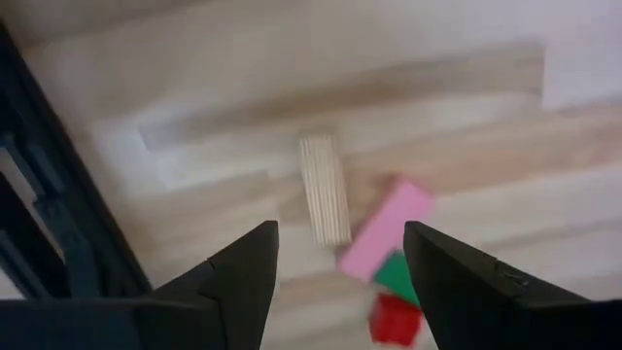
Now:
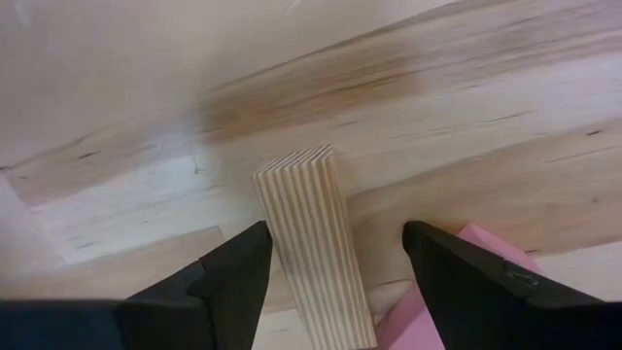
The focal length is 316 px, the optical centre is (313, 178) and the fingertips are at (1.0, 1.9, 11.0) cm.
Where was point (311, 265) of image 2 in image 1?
[321, 196]
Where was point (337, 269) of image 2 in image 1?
[335, 199]
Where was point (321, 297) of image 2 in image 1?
[324, 212]
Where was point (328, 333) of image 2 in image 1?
[325, 231]
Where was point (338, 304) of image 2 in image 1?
[335, 213]
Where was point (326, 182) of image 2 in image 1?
[334, 148]
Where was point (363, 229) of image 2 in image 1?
[350, 175]
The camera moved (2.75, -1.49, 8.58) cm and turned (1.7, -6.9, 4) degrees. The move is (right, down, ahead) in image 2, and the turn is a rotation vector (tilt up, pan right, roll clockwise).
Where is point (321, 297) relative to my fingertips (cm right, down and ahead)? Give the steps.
Same point in image 1: (324, 212)
Lens distortion: small
Corrected for the turn = (324, 212) rotated by (-1.7, 6.9, -4) degrees = (365, 220)
Disparity in y = 220 - 297 = -77 px
Pixels from centre = 220 - 178 = 42 px
Depth = (focal length * move down - pixels from centre * move ahead) / disparity = (316 * (-1.49) - 42 * 8.58) / (-77) = (-470.84 - 360.36) / (-77) = -831.2 / (-77) = 10.8 cm
Right of the camera = (x - centre x) * depth / focal length = (321 - 313) * 10.8 / 316 = 0.3 cm
Down from the camera = (y - centre y) * depth / focal length = (297 - 178) * 10.8 / 316 = 4.1 cm
From the fingertips = (right, down, depth) - fingertips = (0.3, 4.1, 10.8) - (1.0, 1.9, 11.0) = (-0.7, 2.2, -0.2) cm
Would the fingertips close on that exact spot? no
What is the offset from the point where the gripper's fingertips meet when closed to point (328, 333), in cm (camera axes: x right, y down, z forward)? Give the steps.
Same point in image 1: (325, 231)
Lens distortion: small
Corrected for the turn = (325, 231) rotated by (-1.7, 6.9, -4) degrees = (368, 239)
Disparity in y = 239 - 333 = -94 px
Pixels from centre = 239 - 178 = 61 px
Depth = (focal length * move down - pixels from centre * move ahead) / disparity = (316 * (-1.49) - 61 * 8.58) / (-94) = (-470.84 - 523.38) / (-94) = -994.22 / (-94) = 10.6 cm
Right of the camera = (x - centre x) * depth / focal length = (328 - 313) * 10.6 / 316 = 0.5 cm
Down from the camera = (y - centre y) * depth / focal length = (333 - 178) * 10.6 / 316 = 5.2 cm
From the fingertips = (right, down, depth) - fingertips = (0.5, 5.2, 10.6) - (1.0, 1.9, 11.0) = (-0.5, 3.3, -0.4) cm
Would the fingertips close on that exact spot? no
